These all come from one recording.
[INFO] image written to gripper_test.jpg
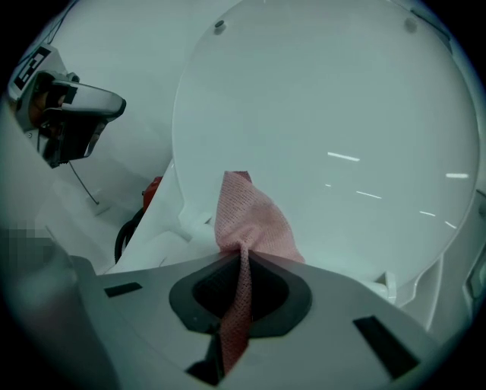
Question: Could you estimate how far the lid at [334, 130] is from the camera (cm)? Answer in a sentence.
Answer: The lid at [334, 130] sits about 7.4 centimetres away.

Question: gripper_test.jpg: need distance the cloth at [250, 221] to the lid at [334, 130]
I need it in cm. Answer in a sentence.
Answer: I get 11.4 centimetres.

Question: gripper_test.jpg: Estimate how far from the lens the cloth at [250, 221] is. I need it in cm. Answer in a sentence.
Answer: Its depth is about 11.4 centimetres.

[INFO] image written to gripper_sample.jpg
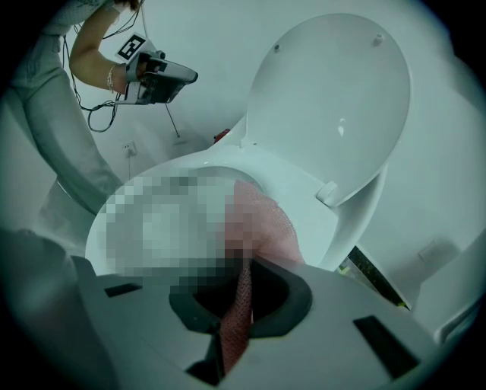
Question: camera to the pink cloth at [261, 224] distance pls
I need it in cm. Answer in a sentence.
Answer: I'd estimate 11.6 centimetres.

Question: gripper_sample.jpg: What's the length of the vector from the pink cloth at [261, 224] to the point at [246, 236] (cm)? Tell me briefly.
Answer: 2.0 centimetres or so.

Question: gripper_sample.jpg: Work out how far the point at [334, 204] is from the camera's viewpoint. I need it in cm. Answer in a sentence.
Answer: It's roughly 15.2 centimetres from the lens.

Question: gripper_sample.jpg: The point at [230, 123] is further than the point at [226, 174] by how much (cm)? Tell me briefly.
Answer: 44.4 centimetres.

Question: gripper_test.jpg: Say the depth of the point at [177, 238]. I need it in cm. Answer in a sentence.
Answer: The point at [177, 238] sits about 13.7 centimetres away.

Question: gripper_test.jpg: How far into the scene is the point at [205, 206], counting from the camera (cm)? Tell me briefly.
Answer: Somewhere near 15.1 centimetres.

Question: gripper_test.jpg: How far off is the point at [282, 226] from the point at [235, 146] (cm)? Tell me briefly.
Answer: Roughly 10.0 centimetres.

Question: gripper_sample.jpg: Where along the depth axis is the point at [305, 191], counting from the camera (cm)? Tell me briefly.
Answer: About 16.6 centimetres.

